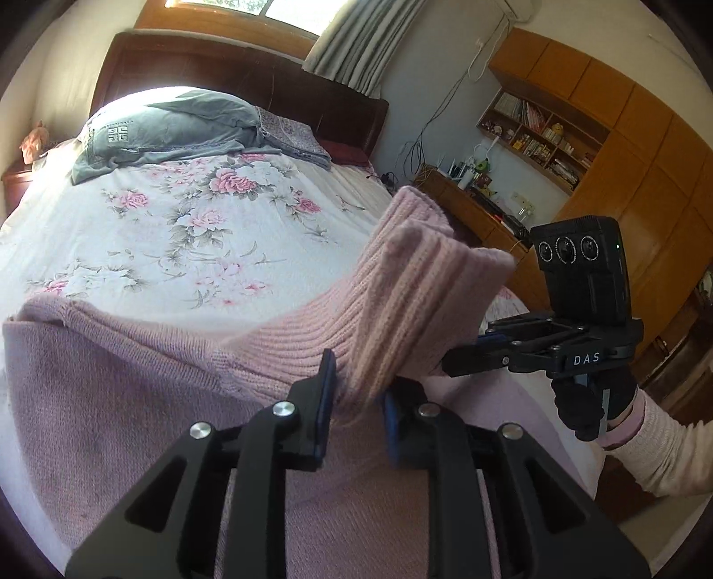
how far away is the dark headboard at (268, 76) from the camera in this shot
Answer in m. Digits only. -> 1.055
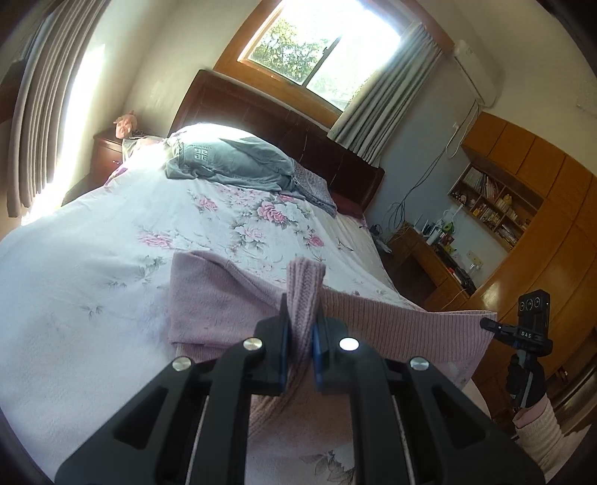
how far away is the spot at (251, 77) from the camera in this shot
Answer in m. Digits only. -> 1.330
